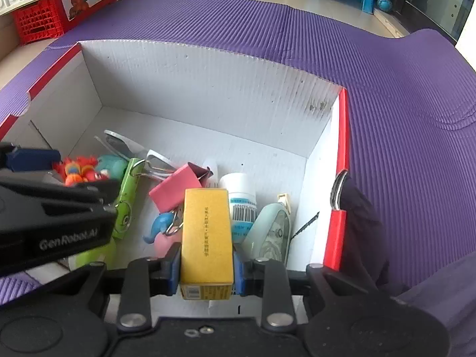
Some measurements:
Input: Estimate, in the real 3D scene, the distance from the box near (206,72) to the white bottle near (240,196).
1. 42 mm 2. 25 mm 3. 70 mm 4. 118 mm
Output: 4.
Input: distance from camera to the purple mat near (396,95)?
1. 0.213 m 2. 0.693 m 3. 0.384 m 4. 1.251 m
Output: 3.
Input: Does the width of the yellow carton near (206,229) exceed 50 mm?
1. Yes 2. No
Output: 2.
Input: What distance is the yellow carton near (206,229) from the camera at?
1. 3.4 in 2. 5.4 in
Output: 2.
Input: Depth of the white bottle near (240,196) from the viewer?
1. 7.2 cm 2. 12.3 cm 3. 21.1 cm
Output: 3.
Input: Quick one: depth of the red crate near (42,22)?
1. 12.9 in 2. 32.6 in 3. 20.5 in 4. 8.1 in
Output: 3.
